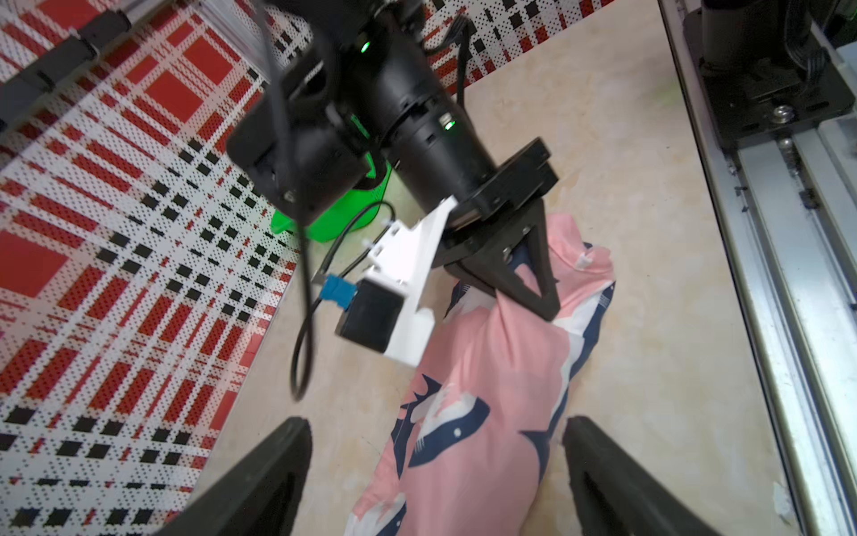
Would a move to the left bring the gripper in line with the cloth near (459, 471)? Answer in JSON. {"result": false}
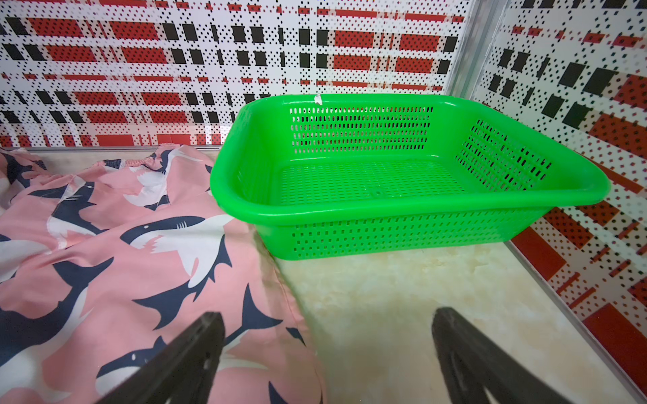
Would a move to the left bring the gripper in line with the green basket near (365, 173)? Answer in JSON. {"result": false}
